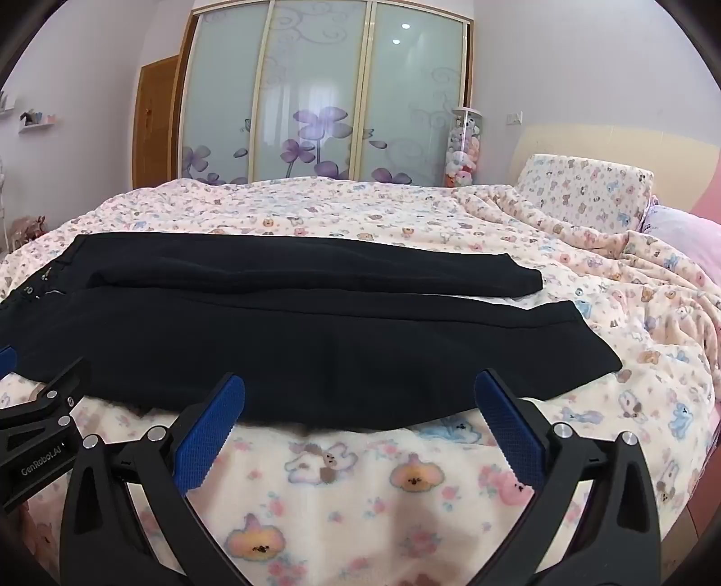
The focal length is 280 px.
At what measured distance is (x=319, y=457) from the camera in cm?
13.9

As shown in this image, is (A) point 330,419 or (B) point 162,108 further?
(B) point 162,108

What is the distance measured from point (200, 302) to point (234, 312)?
0.049 meters

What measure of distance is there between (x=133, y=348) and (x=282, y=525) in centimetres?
20.6

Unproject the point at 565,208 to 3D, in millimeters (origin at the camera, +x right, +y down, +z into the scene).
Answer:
(714, -297, 742)

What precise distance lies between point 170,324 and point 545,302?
0.473 m

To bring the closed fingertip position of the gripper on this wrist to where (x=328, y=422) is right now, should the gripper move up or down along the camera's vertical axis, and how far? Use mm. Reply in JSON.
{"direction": "down", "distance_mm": 48}

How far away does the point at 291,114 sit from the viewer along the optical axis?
185.7cm

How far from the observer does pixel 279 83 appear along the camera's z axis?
67.51 inches

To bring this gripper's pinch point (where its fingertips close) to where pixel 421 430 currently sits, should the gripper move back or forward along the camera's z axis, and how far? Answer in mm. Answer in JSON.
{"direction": "forward", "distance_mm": 42}

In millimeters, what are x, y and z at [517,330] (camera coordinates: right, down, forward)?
(179, 43, 278)

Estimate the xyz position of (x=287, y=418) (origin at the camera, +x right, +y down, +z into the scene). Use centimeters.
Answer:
(-4.8, 8.2, 16.5)

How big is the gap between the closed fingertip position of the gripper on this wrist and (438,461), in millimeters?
75

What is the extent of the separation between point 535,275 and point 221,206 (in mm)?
915

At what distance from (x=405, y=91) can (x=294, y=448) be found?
246.0cm

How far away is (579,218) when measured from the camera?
2.221 feet

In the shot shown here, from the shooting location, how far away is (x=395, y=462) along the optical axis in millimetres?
137

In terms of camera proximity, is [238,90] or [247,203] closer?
[247,203]

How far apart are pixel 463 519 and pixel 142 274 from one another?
40.6cm

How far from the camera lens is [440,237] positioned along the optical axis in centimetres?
53.8

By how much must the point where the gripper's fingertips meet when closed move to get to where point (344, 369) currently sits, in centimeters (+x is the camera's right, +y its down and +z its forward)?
(-1.3, 2.3, 8.3)

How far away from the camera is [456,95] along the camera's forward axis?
184.1cm

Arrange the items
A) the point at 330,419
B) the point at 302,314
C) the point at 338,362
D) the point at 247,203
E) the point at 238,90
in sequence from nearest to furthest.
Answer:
the point at 330,419 < the point at 338,362 < the point at 302,314 < the point at 247,203 < the point at 238,90

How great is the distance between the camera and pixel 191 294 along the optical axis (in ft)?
0.948

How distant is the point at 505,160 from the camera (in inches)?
58.99

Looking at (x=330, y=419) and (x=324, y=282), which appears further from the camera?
(x=324, y=282)

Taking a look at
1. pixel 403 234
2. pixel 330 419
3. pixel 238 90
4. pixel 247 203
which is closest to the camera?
pixel 330 419
